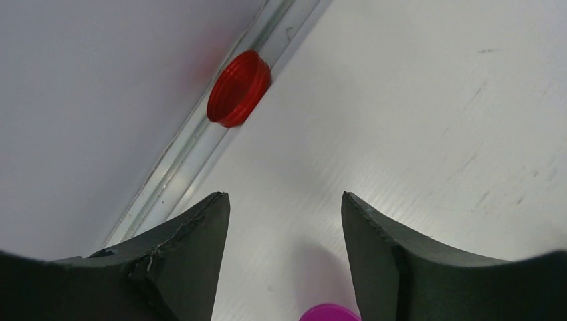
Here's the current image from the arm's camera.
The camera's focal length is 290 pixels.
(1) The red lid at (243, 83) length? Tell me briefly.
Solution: Roughly 5.8 cm.
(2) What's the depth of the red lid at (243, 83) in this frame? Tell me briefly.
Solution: 22.4 cm from the camera.
